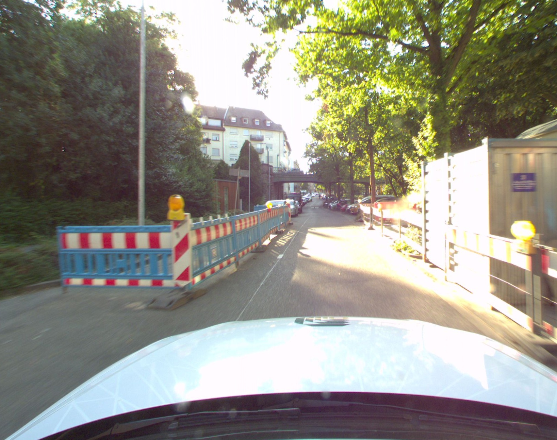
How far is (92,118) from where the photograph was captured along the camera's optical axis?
37.8 feet

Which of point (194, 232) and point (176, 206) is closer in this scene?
point (194, 232)

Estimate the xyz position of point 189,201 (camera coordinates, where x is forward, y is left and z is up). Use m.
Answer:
(20.32, 5.12, 1.14)

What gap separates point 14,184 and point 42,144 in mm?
3244

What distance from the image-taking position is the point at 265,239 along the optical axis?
1067cm

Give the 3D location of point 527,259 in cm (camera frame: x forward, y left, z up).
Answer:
(318, -260, -41)

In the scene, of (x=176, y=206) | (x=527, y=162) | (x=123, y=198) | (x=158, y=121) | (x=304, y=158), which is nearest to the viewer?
(x=527, y=162)

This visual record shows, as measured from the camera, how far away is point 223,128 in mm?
71294

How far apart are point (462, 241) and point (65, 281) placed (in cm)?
664

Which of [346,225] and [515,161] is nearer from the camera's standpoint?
[515,161]

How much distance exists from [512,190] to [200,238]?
486 centimetres

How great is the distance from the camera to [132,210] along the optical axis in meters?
16.3

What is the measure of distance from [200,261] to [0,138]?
9.18 meters

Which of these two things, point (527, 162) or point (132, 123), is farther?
point (132, 123)

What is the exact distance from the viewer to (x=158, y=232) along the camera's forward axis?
18.0ft

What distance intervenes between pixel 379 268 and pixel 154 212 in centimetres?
1354

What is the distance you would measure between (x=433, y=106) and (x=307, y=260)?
5.28m

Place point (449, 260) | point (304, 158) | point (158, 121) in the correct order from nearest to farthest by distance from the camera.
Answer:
point (449, 260) → point (158, 121) → point (304, 158)

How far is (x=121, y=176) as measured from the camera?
15044mm

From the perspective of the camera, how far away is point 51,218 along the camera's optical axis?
1194 cm

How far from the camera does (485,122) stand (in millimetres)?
21130

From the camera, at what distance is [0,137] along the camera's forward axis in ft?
35.6

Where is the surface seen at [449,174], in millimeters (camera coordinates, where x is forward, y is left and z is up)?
(5446, -3038, 789)
